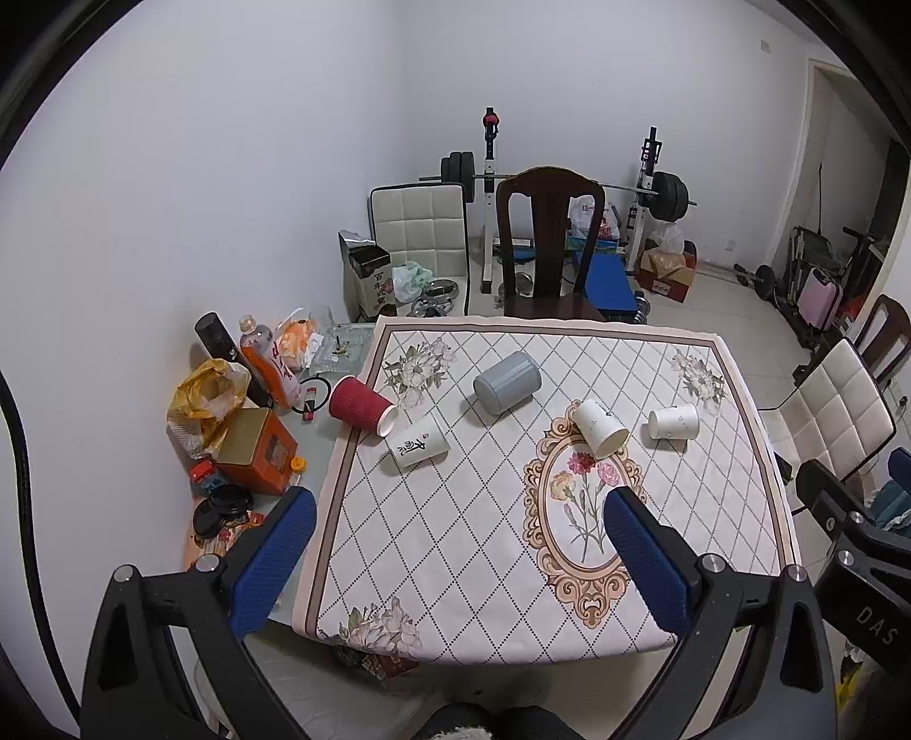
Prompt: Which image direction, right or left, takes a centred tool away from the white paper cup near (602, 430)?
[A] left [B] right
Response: [A]

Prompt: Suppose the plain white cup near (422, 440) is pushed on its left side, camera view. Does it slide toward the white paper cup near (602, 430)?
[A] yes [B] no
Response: [A]

